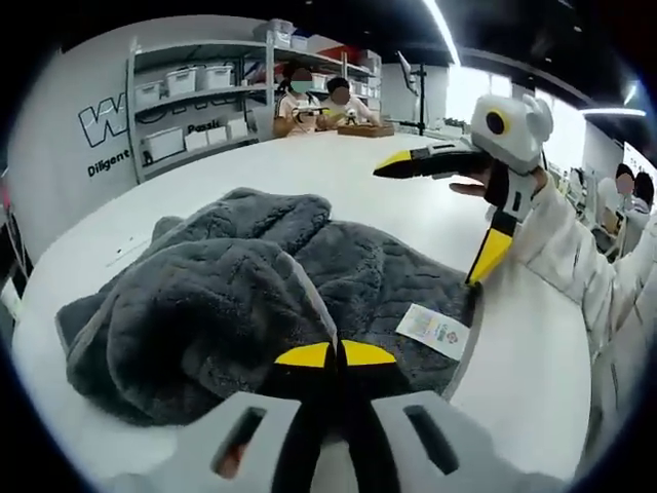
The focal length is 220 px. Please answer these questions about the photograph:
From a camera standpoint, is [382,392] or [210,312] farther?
[210,312]

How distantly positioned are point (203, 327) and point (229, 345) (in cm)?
1.8

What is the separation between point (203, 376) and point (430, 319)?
0.16 meters

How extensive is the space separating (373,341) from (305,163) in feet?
1.65

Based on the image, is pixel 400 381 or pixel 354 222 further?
pixel 354 222

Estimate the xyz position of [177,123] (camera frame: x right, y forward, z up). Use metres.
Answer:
(-1.763, 1.691, 1.387)

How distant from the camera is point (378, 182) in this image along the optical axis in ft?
1.34

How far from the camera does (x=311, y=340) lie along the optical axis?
12.4 centimetres

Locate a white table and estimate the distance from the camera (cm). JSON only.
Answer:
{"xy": [360, 175], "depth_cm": 44.8}

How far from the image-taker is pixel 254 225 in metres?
0.21

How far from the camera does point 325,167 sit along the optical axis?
495 mm

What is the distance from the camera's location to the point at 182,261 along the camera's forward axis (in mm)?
107

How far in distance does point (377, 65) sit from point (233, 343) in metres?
5.58

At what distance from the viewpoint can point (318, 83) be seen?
99.33 inches

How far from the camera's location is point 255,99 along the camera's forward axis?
231.4 cm

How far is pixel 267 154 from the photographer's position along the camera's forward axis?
2.243 feet

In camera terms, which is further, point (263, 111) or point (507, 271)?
point (263, 111)

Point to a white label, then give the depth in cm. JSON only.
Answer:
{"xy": [431, 328], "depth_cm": 13.7}

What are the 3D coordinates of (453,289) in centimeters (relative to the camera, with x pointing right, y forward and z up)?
(10.7, 16.8, -3.8)

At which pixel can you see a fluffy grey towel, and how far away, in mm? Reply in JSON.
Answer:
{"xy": [205, 298], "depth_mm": 96}
